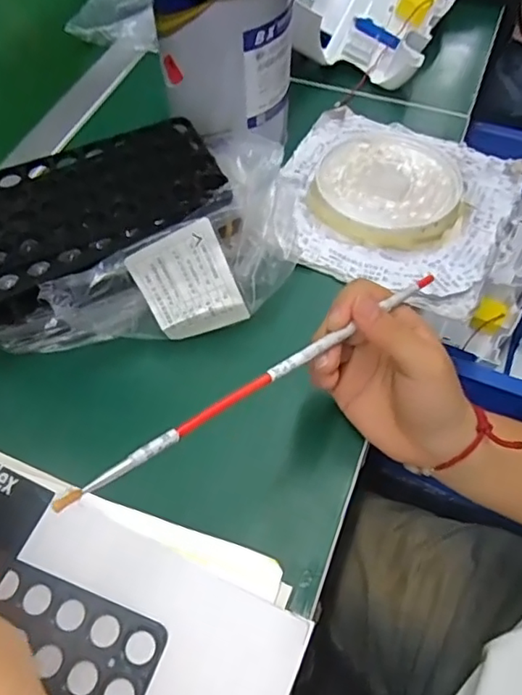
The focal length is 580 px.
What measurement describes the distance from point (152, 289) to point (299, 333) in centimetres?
11.2

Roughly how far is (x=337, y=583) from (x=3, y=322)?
0.373 m

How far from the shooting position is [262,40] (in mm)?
432

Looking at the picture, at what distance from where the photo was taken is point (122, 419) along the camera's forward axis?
0.393 metres

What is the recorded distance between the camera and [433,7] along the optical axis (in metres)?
0.606

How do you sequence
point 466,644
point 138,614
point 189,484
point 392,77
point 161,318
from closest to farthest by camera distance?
point 138,614
point 189,484
point 161,318
point 466,644
point 392,77

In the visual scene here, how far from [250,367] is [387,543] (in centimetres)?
23.0

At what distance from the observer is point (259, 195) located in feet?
1.355

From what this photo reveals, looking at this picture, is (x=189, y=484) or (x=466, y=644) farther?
(x=466, y=644)

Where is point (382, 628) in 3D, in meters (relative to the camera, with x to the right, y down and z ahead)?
(0.106, 0.245, 0.496)

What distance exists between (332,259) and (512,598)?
31.1cm

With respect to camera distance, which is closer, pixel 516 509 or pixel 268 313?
pixel 516 509

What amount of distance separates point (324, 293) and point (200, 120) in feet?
0.598

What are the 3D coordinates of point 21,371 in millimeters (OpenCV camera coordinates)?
(-171, 17, 405)

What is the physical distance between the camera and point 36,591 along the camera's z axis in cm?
31.3

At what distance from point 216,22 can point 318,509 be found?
0.340 metres

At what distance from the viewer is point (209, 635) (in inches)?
11.78

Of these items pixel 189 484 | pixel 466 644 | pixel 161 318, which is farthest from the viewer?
pixel 466 644

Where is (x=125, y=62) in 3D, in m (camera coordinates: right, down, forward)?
(-0.149, -0.313, 0.643)

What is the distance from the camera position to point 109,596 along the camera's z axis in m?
0.310

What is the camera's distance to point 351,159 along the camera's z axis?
0.506 m

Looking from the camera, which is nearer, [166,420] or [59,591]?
[59,591]

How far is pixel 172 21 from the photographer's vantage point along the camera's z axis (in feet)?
1.397
